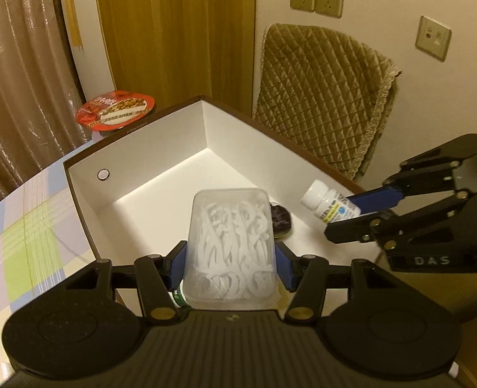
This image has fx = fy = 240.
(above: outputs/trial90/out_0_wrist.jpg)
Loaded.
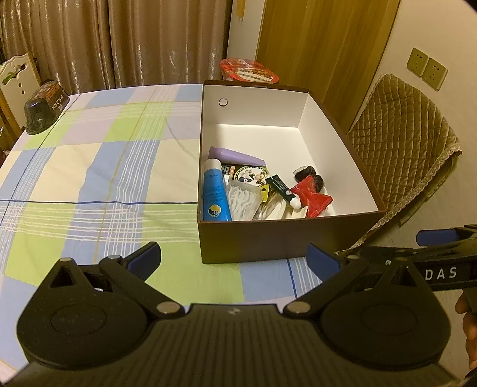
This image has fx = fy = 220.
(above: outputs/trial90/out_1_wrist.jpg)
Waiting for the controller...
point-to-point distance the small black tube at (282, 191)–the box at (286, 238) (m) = 0.111
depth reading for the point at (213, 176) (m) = 0.334
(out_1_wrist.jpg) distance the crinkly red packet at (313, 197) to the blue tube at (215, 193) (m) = 0.156
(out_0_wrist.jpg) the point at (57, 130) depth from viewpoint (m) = 1.043
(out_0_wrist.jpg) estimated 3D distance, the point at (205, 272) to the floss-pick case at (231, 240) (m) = 0.026
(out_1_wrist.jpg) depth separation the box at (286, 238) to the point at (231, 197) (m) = 0.084
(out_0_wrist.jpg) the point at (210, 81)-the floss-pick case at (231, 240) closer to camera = floss-pick case at (231, 240)
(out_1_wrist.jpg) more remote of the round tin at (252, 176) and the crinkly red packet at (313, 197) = round tin
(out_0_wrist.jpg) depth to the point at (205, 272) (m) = 0.133
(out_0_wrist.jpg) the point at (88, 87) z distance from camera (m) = 0.823
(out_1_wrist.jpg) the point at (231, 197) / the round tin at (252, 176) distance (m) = 0.076
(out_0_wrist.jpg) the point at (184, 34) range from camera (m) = 0.520
